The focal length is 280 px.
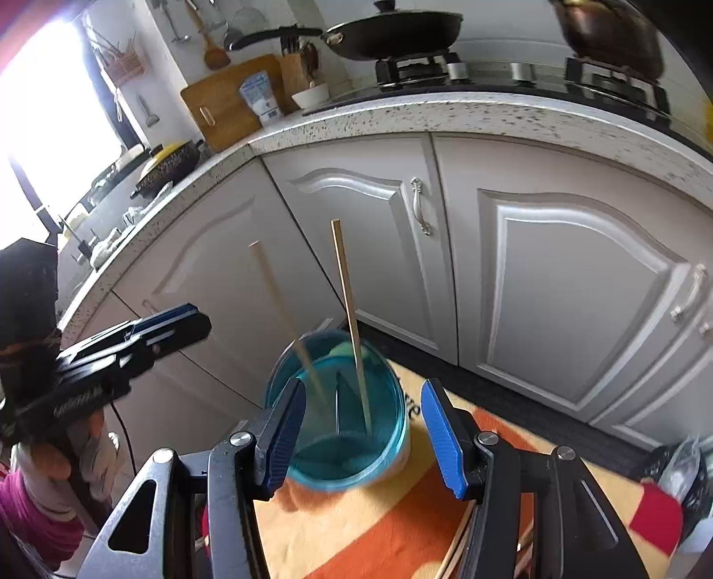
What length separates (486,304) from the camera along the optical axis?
1.621 ft

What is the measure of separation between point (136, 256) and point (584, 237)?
0.76 m

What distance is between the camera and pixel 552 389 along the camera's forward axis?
0.54m

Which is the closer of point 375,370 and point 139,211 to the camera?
point 375,370

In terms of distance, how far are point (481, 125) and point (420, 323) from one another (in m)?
0.56

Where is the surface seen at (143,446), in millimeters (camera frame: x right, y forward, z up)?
(-633, 552, -382)

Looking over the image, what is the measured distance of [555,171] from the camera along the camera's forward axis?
22.1 cm

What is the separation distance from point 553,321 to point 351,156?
1.482ft

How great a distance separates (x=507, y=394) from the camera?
0.69 m

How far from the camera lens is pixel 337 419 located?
0.24 meters

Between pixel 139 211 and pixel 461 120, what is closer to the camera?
pixel 461 120

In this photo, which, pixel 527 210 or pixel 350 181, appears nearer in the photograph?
pixel 527 210

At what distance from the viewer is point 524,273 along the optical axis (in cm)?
37.5

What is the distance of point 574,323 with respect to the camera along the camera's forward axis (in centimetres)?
36.3

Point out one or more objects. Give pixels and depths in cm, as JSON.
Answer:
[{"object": "cup", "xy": [343, 414], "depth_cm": 24.3}]

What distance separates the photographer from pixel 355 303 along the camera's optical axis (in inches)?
36.20

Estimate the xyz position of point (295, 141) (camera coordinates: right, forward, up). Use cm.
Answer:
(-11.7, 42.1, 32.1)

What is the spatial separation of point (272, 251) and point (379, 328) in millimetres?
441
